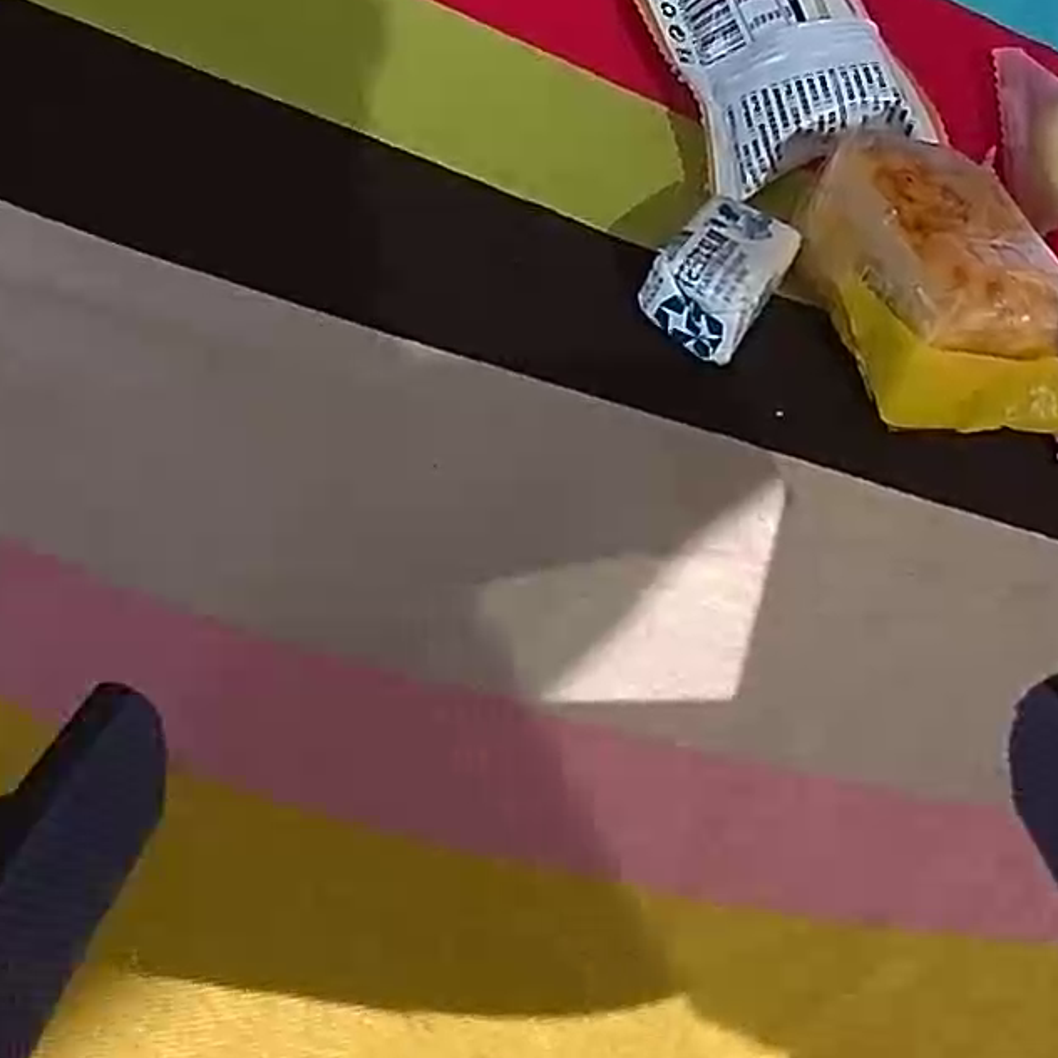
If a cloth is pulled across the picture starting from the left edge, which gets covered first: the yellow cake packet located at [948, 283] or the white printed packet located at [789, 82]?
the white printed packet
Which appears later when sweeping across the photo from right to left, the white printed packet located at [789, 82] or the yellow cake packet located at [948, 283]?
the white printed packet
